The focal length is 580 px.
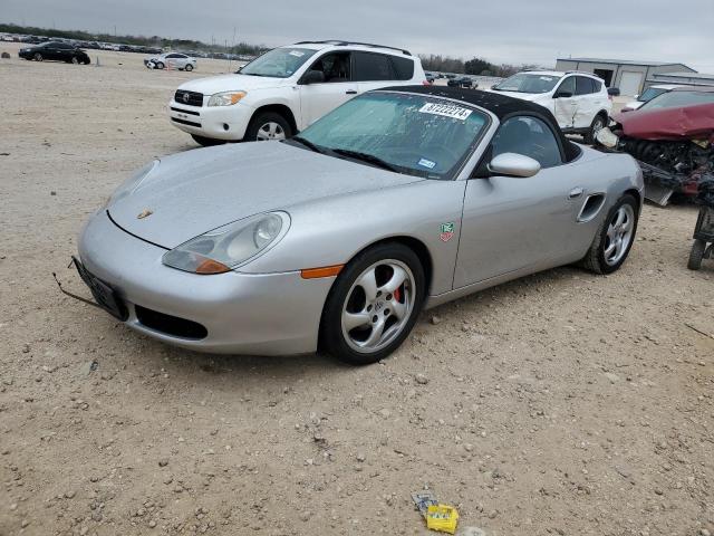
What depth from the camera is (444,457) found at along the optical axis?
2.52 metres

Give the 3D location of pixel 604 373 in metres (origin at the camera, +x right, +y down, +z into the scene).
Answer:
(1.41, 0.60, 3.31)

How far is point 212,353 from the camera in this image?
9.20 feet

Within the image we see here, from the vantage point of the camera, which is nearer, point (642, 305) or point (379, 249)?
point (379, 249)

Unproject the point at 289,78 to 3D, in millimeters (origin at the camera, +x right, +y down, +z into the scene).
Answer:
(-973, -2726, 8367)

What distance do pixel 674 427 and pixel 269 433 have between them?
1.98 meters

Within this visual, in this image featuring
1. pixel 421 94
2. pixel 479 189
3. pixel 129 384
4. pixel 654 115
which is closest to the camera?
pixel 129 384

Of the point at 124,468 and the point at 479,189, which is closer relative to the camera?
the point at 124,468

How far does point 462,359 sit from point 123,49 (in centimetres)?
8763

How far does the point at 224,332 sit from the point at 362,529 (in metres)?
1.02

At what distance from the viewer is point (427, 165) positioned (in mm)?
3414

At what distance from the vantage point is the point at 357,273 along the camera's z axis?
2.85 metres

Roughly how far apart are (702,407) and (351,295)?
1.94 meters

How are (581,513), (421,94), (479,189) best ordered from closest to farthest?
1. (581,513)
2. (479,189)
3. (421,94)

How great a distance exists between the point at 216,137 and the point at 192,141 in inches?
78.1

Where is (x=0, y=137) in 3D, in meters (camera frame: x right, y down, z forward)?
(-5.28, -1.93, 8.60)

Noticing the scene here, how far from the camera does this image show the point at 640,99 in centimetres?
1658

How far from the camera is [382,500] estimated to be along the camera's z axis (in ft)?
7.39

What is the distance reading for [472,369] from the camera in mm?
3223

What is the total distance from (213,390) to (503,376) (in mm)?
1541

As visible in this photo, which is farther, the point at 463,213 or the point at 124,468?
the point at 463,213

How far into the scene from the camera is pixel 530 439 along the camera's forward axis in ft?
8.82

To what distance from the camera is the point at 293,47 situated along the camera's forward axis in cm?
908
